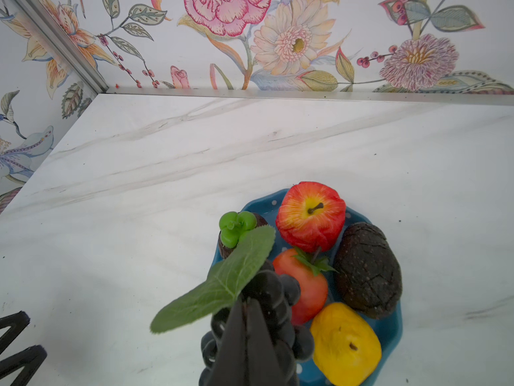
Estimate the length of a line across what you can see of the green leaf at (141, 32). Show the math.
True span: about 5.7 cm
Edges: (125, 24), (152, 38)
Span in pixels = sqrt((152 - 125)^2 + (38 - 24)^2) = 30 px
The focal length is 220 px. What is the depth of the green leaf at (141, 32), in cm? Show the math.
Distance from the camera = focal length * true span / span in pixels = 220 * 5.7 / 30 = 41.8 cm
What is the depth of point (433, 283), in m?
0.227
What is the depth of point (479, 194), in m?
0.255
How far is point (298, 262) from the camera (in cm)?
21.4
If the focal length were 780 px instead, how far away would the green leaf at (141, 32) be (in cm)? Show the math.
Distance from the camera = focal length * true span / span in pixels = 780 * 5.7 / 30 = 148.2 cm
